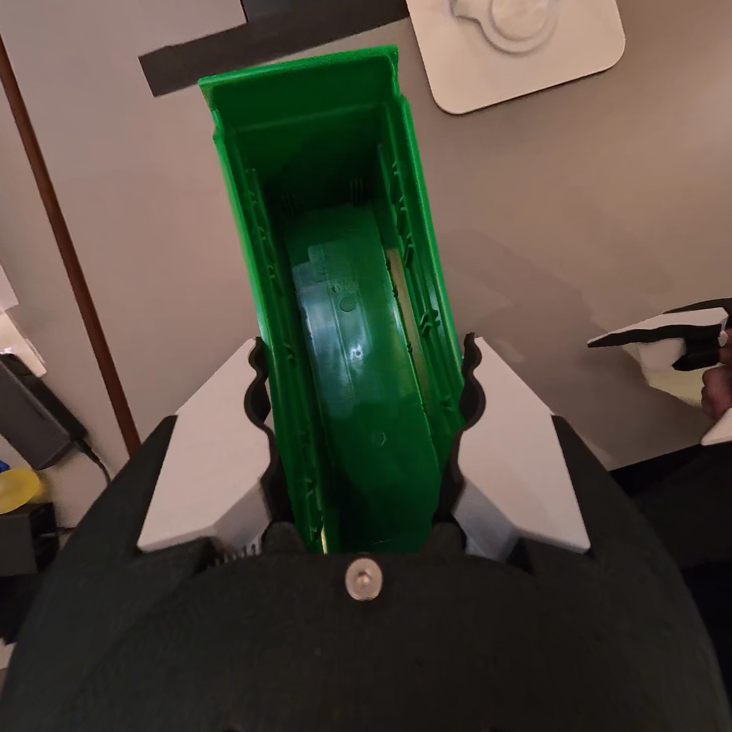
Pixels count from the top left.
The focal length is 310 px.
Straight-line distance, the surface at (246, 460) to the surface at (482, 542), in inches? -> About 2.2 inches.
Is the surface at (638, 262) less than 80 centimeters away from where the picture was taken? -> Yes.
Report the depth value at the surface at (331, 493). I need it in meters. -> About 0.207 meters.
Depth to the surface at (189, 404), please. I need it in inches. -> About 3.6 inches.
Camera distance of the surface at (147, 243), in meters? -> About 0.357 meters.
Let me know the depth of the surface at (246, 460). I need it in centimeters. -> About 7.3 centimeters.
